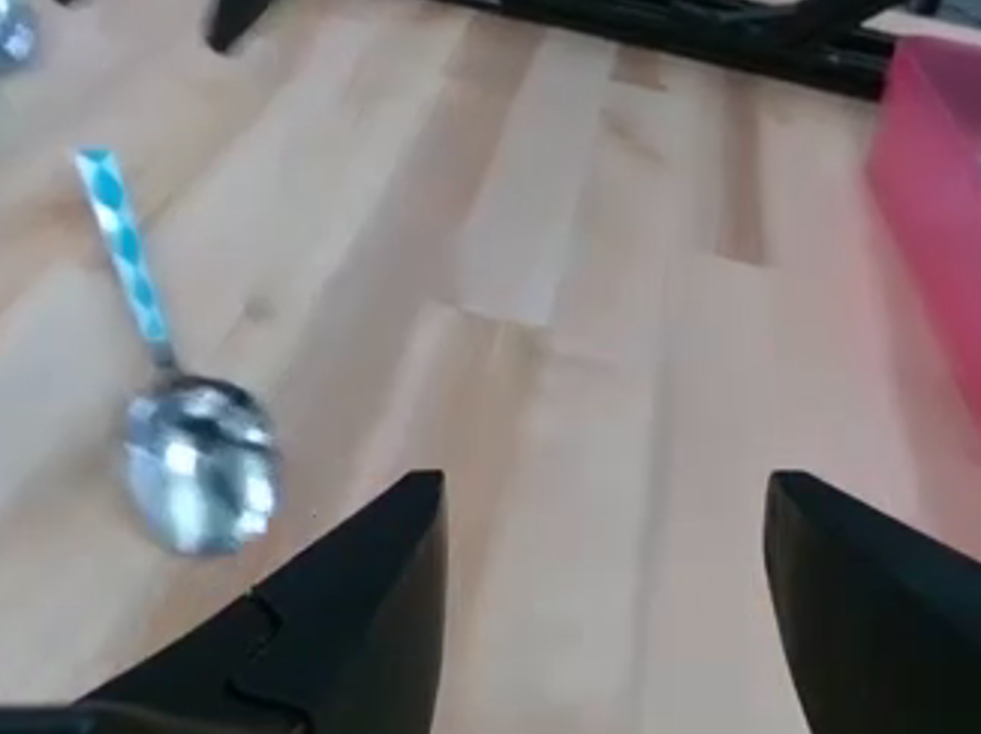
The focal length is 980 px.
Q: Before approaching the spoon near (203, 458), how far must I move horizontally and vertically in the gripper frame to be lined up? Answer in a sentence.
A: To line the gripper up with the spoon near (203, 458) in its own frame, it should move 3.9 in left and 2.7 in down.
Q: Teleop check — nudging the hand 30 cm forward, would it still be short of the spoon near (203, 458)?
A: no
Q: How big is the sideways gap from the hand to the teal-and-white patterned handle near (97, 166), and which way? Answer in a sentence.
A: Measured left/right from the fingertips, the teal-and-white patterned handle near (97, 166) sits 6.8 in left.
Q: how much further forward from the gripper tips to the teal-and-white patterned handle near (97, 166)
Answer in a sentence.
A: Ignoring sideways offset, the teal-and-white patterned handle near (97, 166) is ahead of the fingertips along the approach axis by 11.0 in.
